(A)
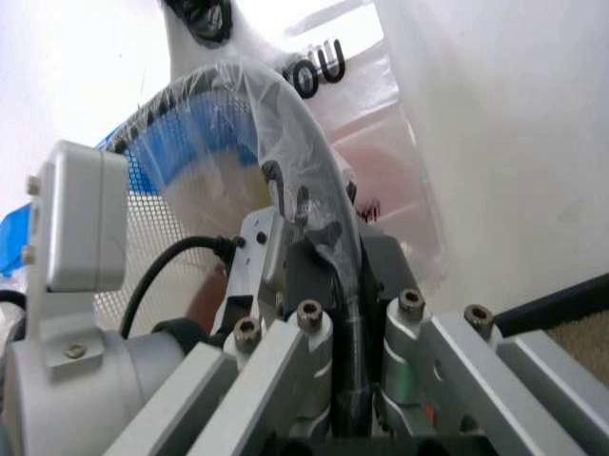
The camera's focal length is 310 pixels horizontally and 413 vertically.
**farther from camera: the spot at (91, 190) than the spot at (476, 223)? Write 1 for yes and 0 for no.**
0

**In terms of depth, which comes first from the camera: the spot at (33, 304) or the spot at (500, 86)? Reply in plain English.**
The spot at (33, 304) is closer to the camera.

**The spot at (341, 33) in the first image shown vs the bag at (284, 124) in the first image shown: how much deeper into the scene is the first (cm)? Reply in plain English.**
19.1 centimeters, approximately.

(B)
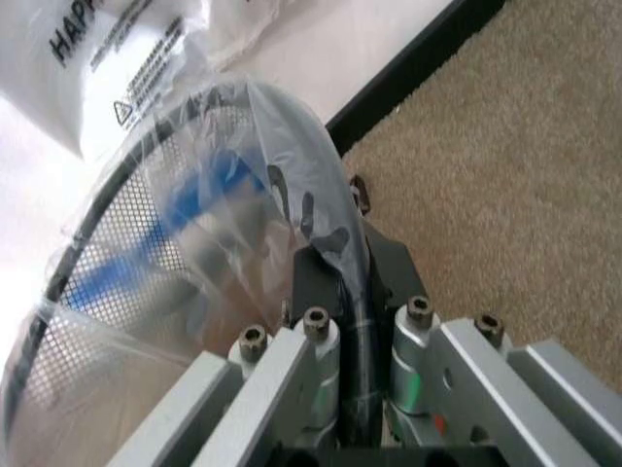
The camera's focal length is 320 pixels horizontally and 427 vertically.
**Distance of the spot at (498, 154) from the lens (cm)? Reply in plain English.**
About 33.2 centimeters from the camera.

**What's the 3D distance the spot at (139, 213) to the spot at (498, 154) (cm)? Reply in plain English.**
It's about 34.0 centimeters.

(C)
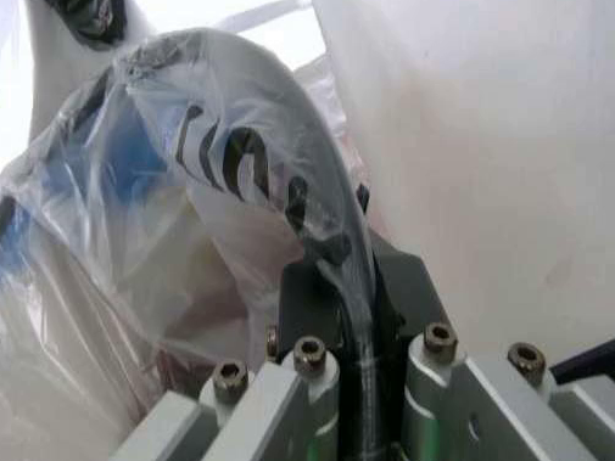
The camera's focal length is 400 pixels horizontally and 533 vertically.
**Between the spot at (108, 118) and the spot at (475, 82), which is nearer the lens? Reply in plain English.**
It looks like the spot at (108, 118) is nearer.

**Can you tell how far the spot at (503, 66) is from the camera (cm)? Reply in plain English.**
About 35.3 centimeters from the camera.

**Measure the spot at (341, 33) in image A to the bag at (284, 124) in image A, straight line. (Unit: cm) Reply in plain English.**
22.9 centimeters or so.

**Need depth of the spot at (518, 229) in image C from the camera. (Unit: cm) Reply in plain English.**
Approximately 40.6 centimeters.

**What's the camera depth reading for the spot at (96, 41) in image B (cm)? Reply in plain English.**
Around 30.0 centimeters.

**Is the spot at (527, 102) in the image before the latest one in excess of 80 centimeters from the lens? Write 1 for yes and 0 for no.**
0

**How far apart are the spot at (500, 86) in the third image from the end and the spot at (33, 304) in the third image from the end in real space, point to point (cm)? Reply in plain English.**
Estimated: 42.5 centimeters.

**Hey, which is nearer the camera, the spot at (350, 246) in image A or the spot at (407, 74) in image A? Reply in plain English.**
The spot at (350, 246) in image A is the nearer one.

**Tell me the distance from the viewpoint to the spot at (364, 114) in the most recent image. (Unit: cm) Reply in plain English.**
36.5 centimeters from the camera.

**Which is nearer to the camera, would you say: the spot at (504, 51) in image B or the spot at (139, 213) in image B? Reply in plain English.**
Looks like the spot at (139, 213) in image B.

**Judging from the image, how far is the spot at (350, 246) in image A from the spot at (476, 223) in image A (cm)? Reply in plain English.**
It's about 37.9 centimeters.

